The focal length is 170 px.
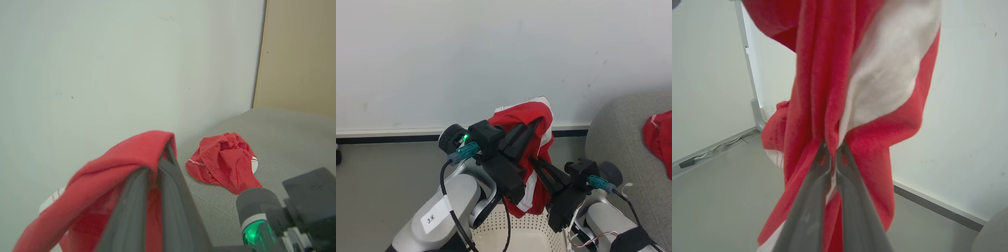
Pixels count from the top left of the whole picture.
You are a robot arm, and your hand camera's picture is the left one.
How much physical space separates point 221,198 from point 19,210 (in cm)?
58.0

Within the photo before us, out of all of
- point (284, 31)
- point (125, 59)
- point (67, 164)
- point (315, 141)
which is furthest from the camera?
point (284, 31)

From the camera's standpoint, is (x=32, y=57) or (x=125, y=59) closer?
(x=32, y=57)

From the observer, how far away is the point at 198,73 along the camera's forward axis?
3.036 ft

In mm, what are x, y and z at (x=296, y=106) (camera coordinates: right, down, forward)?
(914, -137, 1252)

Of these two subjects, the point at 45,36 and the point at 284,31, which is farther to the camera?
the point at 284,31

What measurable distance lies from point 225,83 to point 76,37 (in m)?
0.965

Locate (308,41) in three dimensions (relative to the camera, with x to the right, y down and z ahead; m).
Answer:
(0.906, -0.548, 1.133)

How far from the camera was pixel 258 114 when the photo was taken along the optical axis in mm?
1103

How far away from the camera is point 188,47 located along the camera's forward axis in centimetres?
82.2

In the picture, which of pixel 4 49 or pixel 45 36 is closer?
pixel 4 49

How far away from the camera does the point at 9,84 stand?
14.71 inches

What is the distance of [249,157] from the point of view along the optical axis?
0.534 metres

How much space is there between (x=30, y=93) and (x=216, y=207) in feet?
1.894

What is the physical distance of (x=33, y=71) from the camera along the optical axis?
406 millimetres

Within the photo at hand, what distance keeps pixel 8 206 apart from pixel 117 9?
678 millimetres

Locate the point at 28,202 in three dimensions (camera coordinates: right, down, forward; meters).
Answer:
(-0.414, 0.228, 0.445)

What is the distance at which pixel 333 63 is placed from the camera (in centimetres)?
104.4

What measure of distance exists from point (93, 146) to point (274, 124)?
88.8 centimetres

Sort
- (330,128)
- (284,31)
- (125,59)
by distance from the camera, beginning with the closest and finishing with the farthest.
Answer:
(125,59)
(330,128)
(284,31)

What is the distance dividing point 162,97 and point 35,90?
0.485 metres

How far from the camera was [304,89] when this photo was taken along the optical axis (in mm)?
1218

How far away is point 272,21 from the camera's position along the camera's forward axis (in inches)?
48.18
